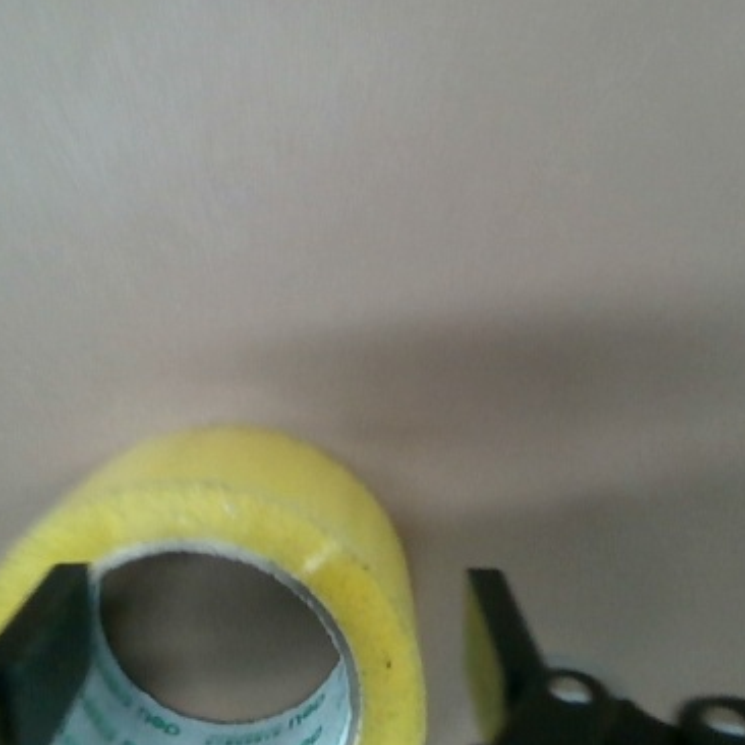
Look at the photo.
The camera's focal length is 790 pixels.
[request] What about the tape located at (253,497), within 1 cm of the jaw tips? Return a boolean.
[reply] false
